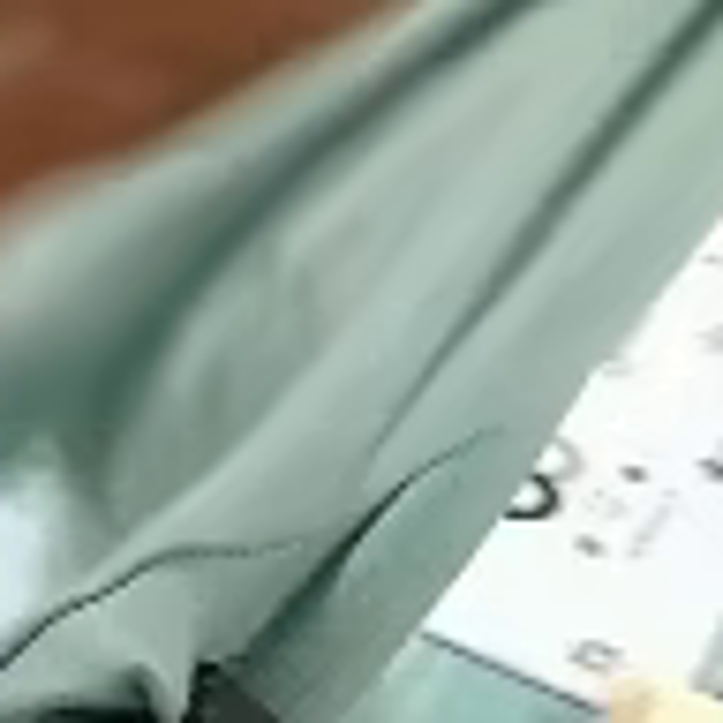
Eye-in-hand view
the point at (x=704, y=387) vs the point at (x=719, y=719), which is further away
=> The point at (x=704, y=387)
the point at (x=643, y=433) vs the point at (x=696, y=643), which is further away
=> The point at (x=643, y=433)
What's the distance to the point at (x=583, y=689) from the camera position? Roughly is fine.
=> 1063 millimeters
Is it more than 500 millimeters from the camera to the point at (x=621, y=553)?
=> Yep
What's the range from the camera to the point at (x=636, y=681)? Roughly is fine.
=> 1050 millimeters
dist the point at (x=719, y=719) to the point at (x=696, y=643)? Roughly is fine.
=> 116 millimeters
